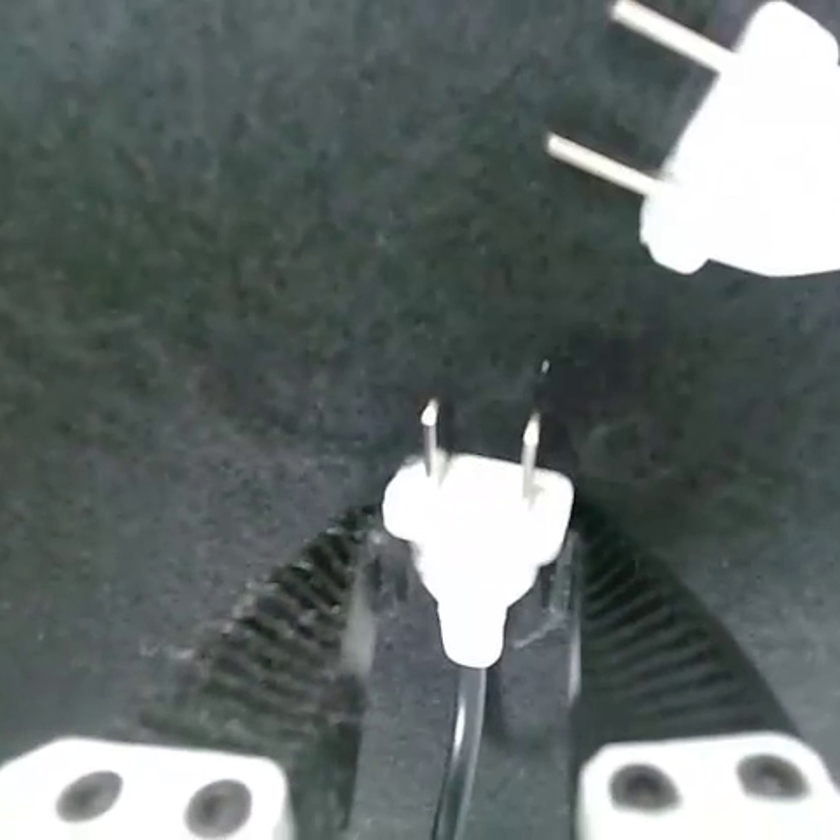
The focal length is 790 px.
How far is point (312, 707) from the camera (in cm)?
8.8
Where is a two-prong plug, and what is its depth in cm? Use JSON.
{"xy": [471, 508], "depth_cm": 9.8}
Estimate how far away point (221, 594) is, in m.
0.117
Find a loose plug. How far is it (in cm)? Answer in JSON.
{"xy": [812, 167], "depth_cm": 7.3}
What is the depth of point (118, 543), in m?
0.110
